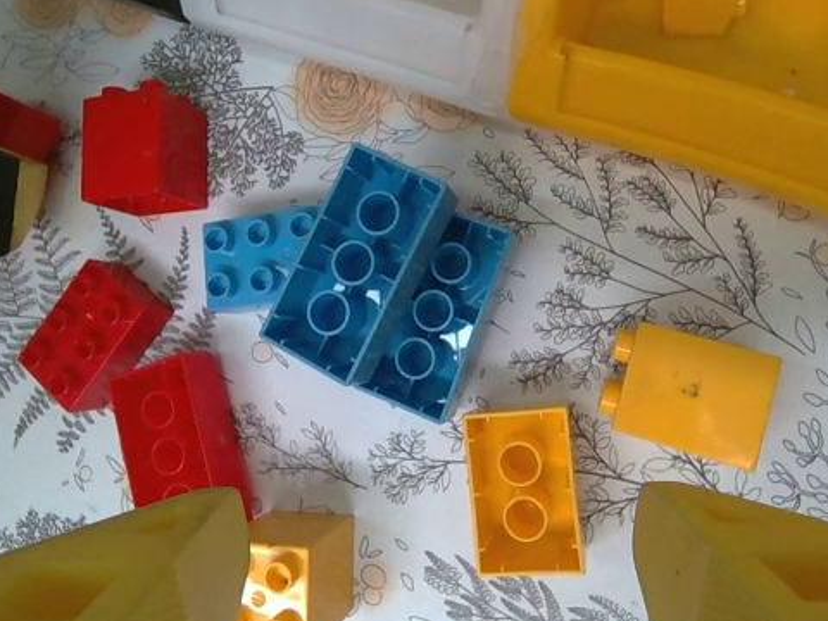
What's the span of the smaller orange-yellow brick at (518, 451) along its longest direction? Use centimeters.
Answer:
4.7
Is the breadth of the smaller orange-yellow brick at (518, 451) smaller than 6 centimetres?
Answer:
yes
